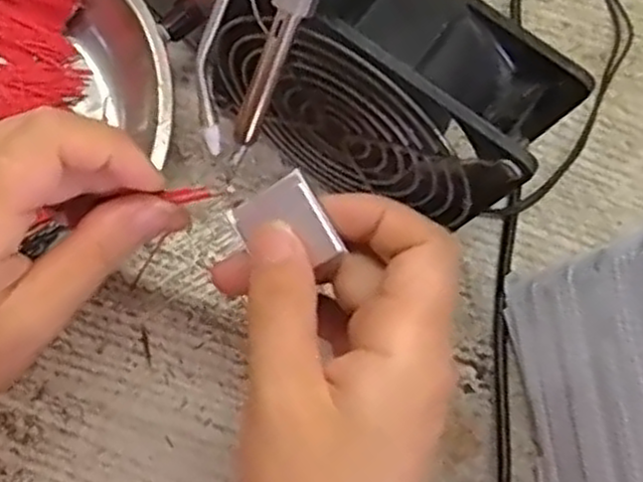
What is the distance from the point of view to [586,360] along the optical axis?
0.305m

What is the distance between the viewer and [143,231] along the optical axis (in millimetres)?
246

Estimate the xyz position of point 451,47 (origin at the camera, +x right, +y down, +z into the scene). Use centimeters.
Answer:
(4.1, -6.3, 25.4)

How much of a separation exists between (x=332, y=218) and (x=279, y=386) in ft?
0.180

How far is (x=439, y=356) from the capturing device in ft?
0.750

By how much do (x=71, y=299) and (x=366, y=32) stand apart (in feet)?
0.413

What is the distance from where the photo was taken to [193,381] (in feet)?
1.085

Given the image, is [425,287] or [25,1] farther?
[25,1]

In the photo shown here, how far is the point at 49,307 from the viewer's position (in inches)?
9.06

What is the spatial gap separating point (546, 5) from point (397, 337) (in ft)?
0.798

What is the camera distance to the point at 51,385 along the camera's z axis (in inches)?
12.60

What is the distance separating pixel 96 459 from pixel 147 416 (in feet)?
0.088

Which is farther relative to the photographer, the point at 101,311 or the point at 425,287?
the point at 101,311

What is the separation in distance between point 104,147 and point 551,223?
22.8 centimetres

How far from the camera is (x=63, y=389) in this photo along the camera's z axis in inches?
12.62

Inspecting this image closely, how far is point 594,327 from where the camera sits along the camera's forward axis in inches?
11.62

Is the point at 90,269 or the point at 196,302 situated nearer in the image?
the point at 90,269

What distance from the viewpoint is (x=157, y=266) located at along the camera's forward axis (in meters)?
0.338

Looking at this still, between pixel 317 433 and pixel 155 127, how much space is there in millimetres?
157

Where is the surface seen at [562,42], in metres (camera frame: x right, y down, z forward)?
(0.116, -0.099, 0.395)

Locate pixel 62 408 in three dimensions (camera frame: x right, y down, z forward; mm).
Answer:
(-110, 71, 319)
